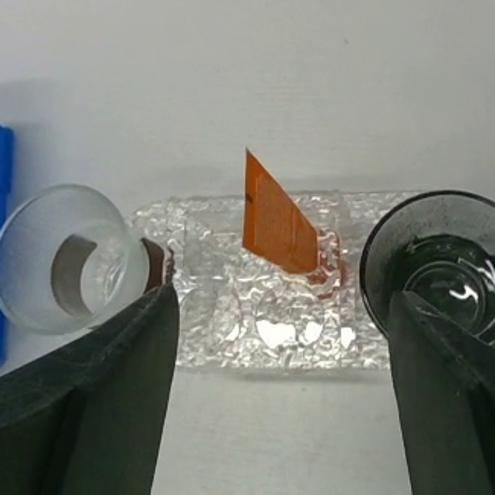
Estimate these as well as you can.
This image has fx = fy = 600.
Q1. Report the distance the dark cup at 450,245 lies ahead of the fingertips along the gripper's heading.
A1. Approx. 127 millimetres.

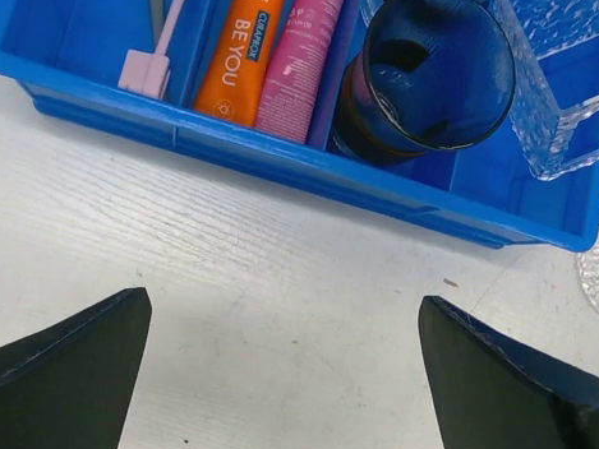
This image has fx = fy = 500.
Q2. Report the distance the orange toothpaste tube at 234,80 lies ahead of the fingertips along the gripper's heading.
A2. Approx. 187 millimetres.

